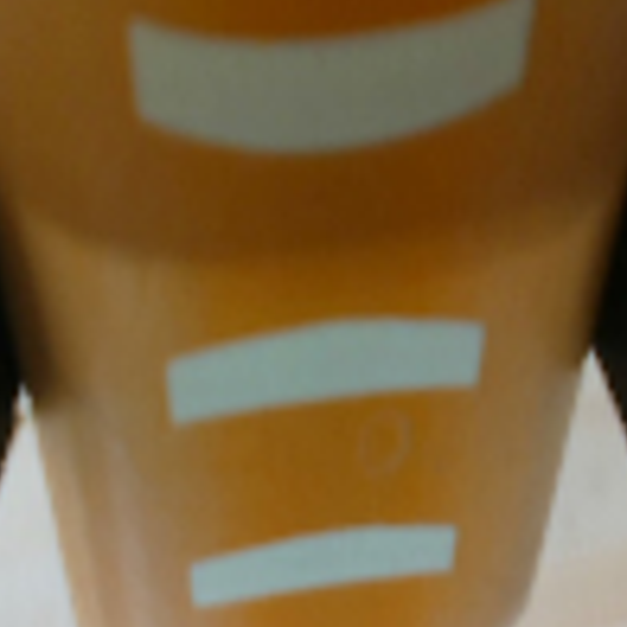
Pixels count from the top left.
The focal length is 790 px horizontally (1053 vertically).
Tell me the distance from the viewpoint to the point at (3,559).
About 187 millimetres

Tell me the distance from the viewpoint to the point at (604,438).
About 205 millimetres

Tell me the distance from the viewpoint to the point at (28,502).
About 180 millimetres

